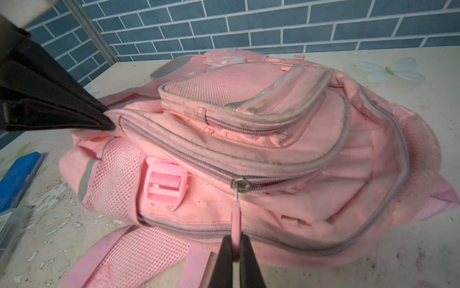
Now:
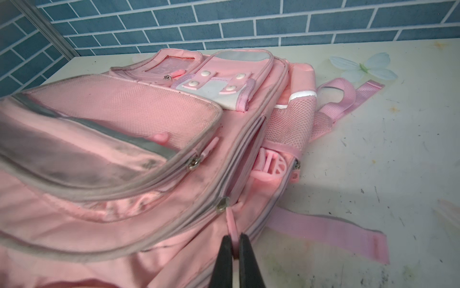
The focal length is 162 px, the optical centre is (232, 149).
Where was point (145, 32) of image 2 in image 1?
[181, 40]
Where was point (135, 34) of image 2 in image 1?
[171, 43]
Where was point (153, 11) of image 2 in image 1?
[190, 23]
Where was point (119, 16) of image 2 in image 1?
[160, 27]
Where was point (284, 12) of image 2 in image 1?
[310, 22]
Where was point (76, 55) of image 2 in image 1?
[117, 60]
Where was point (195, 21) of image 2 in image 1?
[226, 31]
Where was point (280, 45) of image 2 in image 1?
[305, 51]
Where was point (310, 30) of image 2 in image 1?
[334, 38]
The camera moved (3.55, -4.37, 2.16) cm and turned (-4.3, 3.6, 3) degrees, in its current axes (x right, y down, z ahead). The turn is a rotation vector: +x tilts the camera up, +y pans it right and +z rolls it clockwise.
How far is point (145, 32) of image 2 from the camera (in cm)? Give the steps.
Match in image 1: (181, 40)
Lens distortion: small, but non-square pixels can throw off triangulation
Depth ≈ 49.2 cm
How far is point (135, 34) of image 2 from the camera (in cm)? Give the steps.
Match in image 1: (171, 43)
Lens distortion: small, but non-square pixels can throw off triangulation
Depth ≈ 50.6 cm
